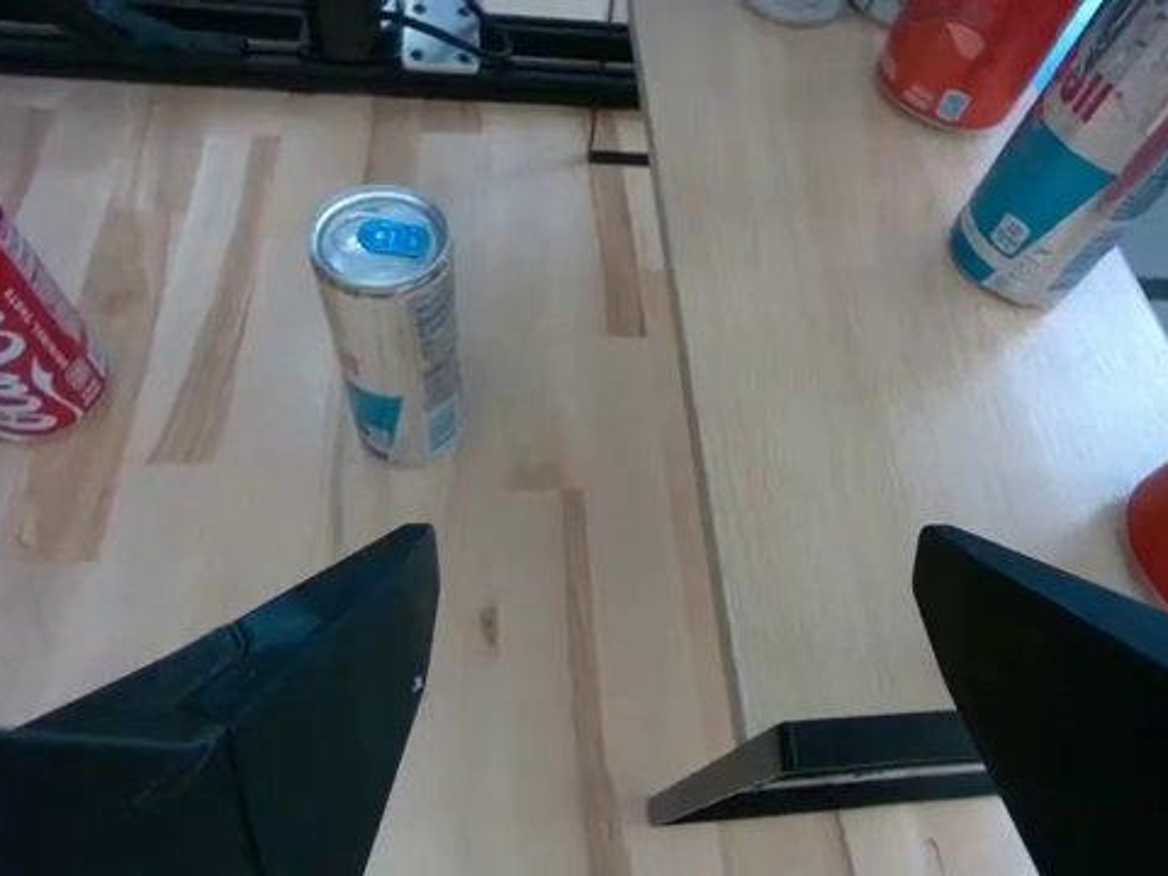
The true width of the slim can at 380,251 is 47 mm.
